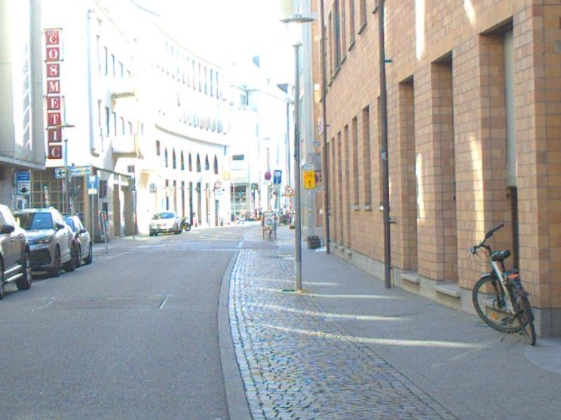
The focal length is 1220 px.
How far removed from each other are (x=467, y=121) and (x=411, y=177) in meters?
5.00

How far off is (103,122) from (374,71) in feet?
122

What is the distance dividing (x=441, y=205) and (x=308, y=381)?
8582 millimetres

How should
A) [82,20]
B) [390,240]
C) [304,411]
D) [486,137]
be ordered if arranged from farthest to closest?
[82,20] → [390,240] → [486,137] → [304,411]

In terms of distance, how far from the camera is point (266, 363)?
11.9 m

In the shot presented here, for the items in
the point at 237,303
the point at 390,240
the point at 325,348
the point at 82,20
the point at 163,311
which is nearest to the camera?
the point at 325,348

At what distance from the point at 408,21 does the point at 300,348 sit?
892cm

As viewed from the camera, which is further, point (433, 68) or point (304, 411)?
point (433, 68)

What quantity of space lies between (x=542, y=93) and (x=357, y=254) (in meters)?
17.9

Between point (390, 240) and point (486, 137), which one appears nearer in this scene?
point (486, 137)

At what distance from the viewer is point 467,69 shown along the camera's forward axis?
54.2 ft

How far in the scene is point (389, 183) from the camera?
24.6 meters

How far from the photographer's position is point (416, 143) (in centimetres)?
2163

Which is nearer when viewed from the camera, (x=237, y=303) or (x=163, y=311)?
(x=163, y=311)

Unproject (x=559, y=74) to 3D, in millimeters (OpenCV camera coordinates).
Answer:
(2995, -1393, 13441)

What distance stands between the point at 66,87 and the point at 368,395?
163 feet

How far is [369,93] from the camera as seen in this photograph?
26355mm

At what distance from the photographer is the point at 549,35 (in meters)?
13.4

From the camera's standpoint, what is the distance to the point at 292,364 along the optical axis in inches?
464

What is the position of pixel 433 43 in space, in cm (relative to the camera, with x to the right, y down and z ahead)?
(229, -240, 1865)

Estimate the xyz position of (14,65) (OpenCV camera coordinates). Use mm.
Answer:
(-8794, -4569, 39776)

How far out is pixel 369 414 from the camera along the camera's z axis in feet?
29.2

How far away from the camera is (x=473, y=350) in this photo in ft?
40.7
